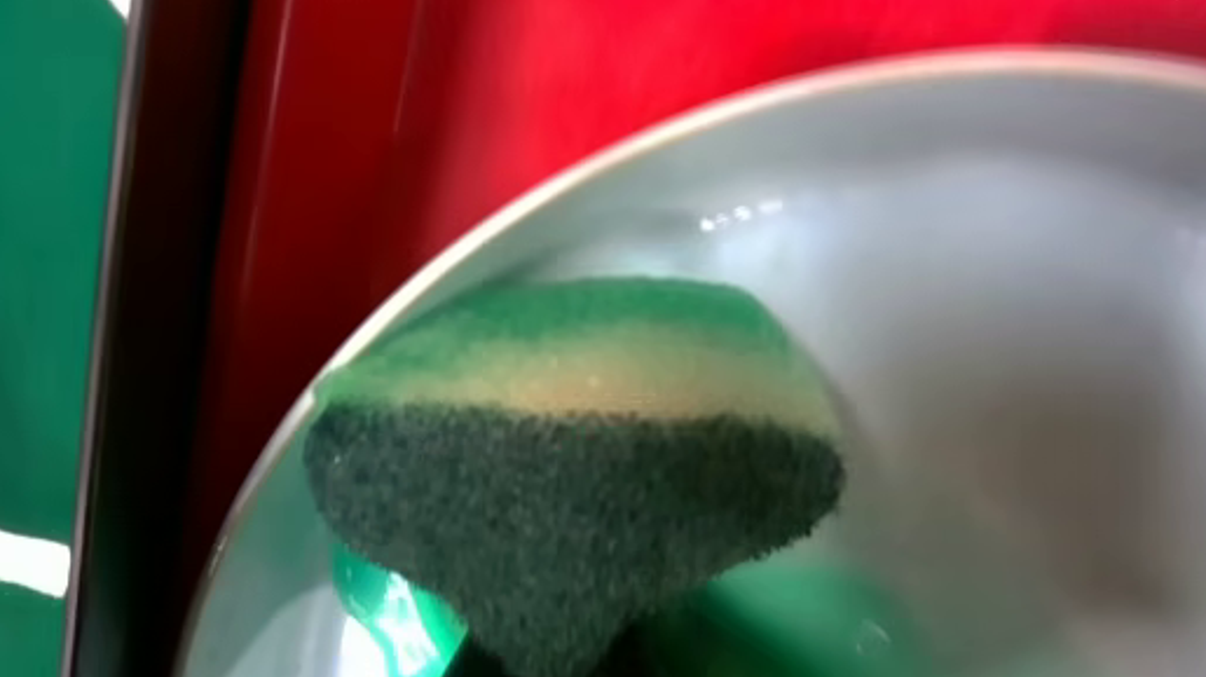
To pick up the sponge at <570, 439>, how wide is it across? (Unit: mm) The sponge at <570, 439> has a width of 48 millimeters.
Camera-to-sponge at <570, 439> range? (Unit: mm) From where the picture was taken, the sponge at <570, 439> is about 70 millimeters away.
